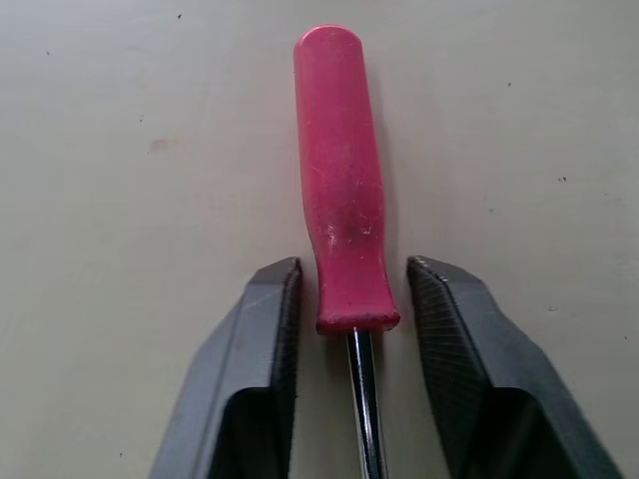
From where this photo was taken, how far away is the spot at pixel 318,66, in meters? 0.107 m
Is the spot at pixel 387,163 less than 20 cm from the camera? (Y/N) Y
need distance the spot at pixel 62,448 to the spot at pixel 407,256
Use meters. 0.091 m
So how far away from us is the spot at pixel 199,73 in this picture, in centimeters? 12.1 cm
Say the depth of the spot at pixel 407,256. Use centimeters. 10.0 cm
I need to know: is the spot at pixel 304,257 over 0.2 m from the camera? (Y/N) N
